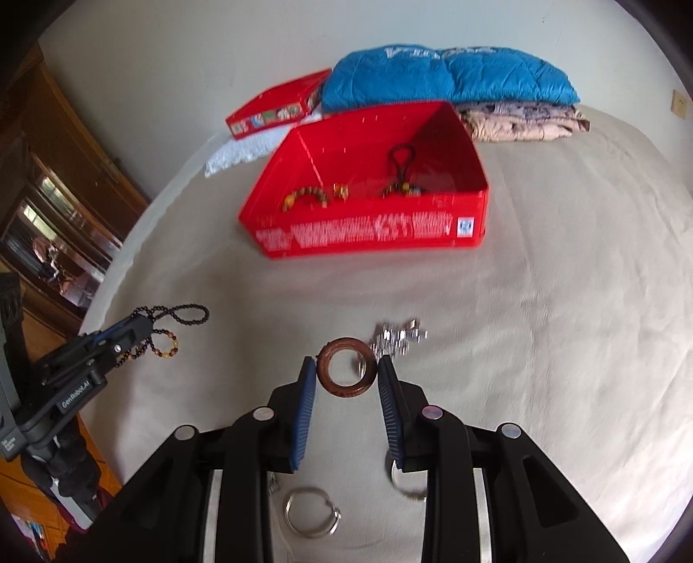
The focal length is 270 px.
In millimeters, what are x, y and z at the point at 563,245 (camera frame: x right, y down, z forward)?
(225, -51, 204)

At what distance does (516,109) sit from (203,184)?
64.7 cm

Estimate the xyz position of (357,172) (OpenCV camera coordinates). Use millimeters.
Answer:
(16, -174, 350)

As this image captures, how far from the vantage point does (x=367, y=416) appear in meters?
0.19

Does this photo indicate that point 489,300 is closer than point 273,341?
Yes

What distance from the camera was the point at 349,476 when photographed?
0.17 metres

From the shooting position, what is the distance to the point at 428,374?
19.3 cm

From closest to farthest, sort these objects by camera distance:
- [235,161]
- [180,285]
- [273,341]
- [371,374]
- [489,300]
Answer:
1. [371,374]
2. [489,300]
3. [273,341]
4. [180,285]
5. [235,161]

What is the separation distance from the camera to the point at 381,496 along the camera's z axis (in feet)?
0.51

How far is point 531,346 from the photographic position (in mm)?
175

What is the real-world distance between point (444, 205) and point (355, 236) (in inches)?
3.52

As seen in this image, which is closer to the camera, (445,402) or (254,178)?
(445,402)

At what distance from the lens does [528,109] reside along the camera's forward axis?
0.28 meters

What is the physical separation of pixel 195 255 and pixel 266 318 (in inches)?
8.14

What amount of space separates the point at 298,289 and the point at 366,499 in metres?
0.21

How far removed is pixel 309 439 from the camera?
0.19 m

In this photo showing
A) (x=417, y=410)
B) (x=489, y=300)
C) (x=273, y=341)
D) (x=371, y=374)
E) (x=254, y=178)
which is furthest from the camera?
(x=254, y=178)

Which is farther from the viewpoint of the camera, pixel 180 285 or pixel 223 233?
pixel 223 233

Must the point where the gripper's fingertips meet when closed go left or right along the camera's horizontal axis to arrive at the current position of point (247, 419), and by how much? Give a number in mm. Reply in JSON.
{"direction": "left", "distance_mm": 30}

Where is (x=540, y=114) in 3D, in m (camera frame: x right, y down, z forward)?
(0.319, -0.298, 0.270)

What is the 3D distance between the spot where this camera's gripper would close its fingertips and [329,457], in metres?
0.10

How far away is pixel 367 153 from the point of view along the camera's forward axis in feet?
1.21

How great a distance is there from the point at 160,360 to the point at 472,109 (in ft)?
1.94

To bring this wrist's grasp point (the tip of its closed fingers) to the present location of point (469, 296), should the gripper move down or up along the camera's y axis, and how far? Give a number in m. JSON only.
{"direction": "up", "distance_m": 0.035}

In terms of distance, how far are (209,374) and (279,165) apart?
0.28 metres

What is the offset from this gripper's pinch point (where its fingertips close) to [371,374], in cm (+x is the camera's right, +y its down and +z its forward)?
(1.0, 0.0, -1.1)

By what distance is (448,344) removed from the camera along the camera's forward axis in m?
0.20
